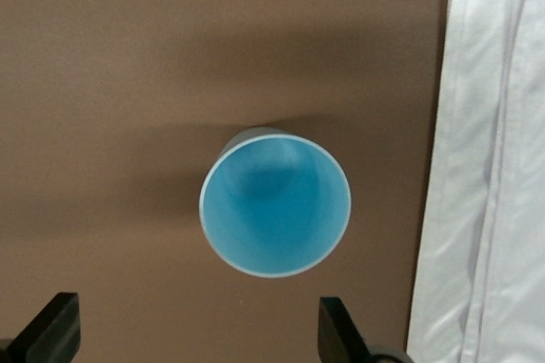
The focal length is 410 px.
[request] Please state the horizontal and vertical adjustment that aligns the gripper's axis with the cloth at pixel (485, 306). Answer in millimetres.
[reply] 210 mm to the right, 62 mm down
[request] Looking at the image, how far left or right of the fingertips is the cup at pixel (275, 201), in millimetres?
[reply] 45 mm to the right
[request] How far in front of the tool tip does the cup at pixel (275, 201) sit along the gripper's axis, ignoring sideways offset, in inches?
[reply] about 5.0 in
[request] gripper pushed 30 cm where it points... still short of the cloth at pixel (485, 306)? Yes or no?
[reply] no
